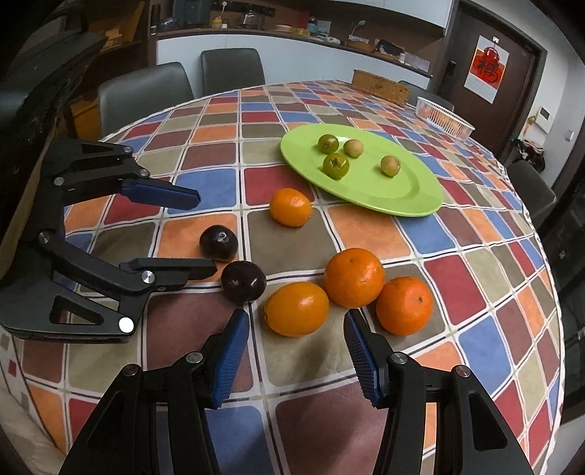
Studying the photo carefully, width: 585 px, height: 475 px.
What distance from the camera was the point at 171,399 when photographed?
50mm

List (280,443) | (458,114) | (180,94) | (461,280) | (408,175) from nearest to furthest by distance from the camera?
1. (280,443)
2. (461,280)
3. (408,175)
4. (180,94)
5. (458,114)

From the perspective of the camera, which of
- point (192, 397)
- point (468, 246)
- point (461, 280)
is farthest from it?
point (468, 246)

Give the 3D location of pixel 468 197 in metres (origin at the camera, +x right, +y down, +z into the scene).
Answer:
(0.303, -0.075, 0.309)

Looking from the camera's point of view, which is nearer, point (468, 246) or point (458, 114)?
point (468, 246)

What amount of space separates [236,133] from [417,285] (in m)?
0.317

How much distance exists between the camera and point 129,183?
117 mm

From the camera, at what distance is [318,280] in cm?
16.3

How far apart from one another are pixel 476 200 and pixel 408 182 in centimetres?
17.9

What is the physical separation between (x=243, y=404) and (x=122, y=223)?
18.7 cm

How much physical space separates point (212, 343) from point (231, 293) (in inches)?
1.90

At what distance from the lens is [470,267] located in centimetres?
19.5

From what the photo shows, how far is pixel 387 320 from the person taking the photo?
0.129 m

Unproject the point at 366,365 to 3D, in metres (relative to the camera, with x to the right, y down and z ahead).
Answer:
(0.030, 0.051, 0.078)

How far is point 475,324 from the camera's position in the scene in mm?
148

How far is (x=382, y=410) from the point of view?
0.102m

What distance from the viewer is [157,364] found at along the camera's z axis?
0.105m

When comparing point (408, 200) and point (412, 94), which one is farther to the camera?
point (412, 94)

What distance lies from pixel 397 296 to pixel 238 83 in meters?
1.202

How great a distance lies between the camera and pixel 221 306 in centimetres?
13.9

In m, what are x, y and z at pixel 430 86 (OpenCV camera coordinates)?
(1.162, -1.327, 1.379)

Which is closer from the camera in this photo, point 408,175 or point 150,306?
point 150,306

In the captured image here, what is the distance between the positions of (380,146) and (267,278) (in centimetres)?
28.7
